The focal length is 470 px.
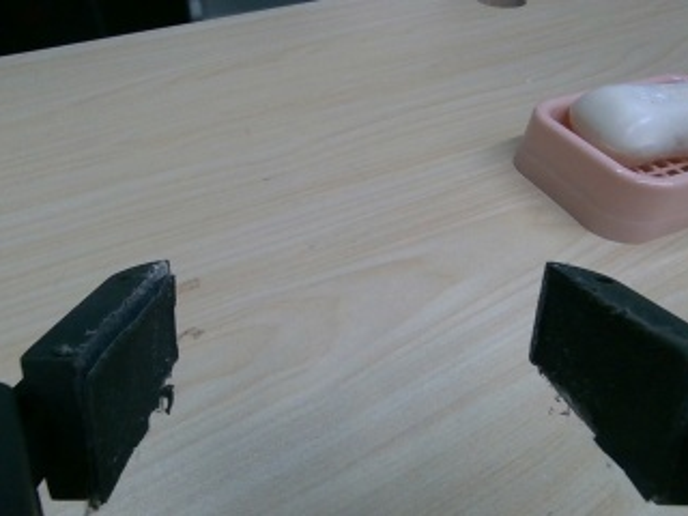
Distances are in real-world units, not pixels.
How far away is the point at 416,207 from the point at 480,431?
12.1cm

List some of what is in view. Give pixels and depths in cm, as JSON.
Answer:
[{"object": "tray", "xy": [611, 198], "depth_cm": 22.7}]

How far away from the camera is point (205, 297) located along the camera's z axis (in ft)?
0.663

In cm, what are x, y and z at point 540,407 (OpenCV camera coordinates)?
(7.2, 5.5, 17.6)

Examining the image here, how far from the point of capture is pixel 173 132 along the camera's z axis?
0.290m

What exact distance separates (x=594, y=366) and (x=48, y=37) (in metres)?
1.369

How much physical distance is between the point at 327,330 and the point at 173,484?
8.0 centimetres

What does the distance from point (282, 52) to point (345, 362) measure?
0.933 ft

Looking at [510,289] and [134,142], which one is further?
[134,142]

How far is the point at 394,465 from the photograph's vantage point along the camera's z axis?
15.8cm

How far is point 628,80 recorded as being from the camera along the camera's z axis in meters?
0.358

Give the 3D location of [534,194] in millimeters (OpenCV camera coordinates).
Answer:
(103, -35, 261)

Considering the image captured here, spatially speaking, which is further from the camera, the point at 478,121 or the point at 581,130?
the point at 478,121

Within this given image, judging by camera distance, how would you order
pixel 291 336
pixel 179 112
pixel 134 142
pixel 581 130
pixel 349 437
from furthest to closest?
pixel 179 112 → pixel 134 142 → pixel 581 130 → pixel 291 336 → pixel 349 437

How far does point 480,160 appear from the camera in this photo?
11.09 inches

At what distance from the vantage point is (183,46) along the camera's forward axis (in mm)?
376

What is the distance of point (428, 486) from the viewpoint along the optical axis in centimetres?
15.4

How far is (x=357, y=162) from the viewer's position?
27.5 cm
